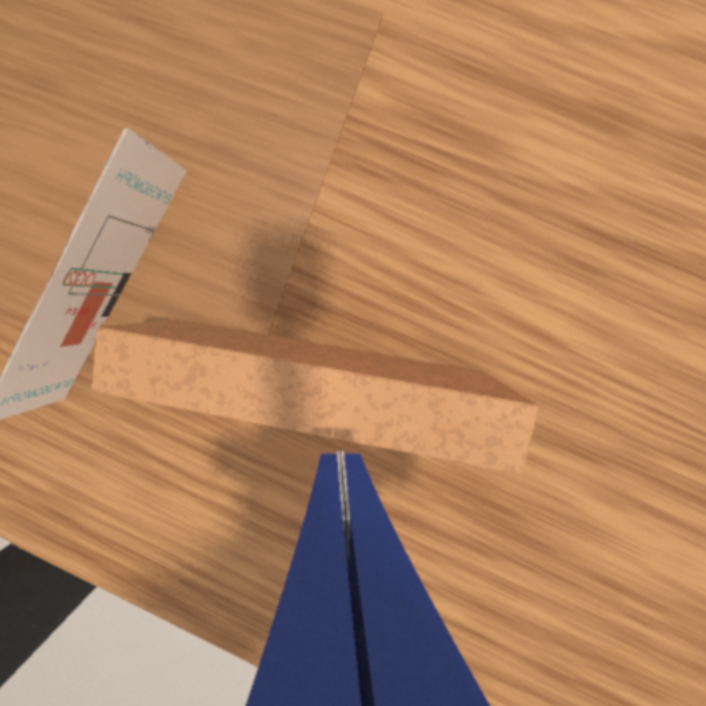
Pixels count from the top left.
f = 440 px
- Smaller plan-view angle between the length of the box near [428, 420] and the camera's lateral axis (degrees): 10°
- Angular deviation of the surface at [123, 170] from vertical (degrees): 0°
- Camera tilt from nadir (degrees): 7°
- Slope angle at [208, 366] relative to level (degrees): 0°
